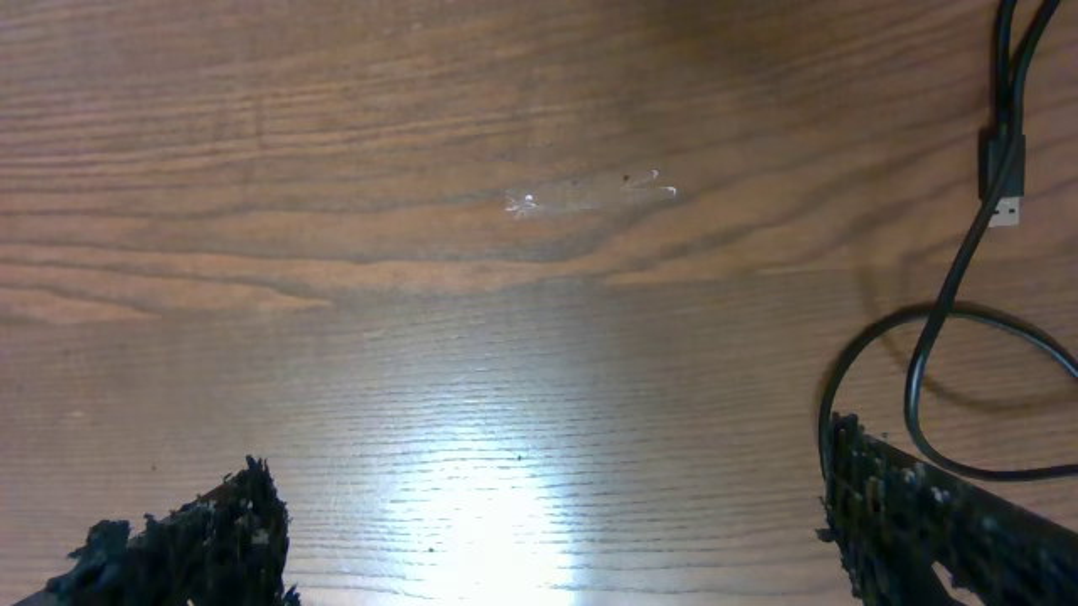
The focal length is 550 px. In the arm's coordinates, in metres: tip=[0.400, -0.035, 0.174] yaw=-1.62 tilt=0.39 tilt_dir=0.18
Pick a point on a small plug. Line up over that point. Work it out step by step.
Small plug: at (994, 143)
Where the gripper would land: (568, 350)
Error right in the picture ≈ 0.192 m
Error up in the picture ≈ 0.100 m
Picture right, in the arm's axes = (cos(yaw), sin(yaw)) = (cos(-1.62), sin(-1.62)) = (-0.049, -0.999)
Picture up, in the arm's axes = (-sin(yaw), cos(yaw)) = (0.999, -0.049)
Move = error right * picture right + error up * picture up = 0.192 * (-0.049, -0.999) + 0.100 * (0.999, -0.049) = (0.090, -0.197) m
Target = tip + move = (0.400, -0.035) + (0.090, -0.197) = (0.490, -0.232) m
Distance to move = sqrt(0.090^2 + (-0.197)^2) = 0.217 m
Lined up before the move (within 0.02 m)? 0.217 >= 0.02, so no
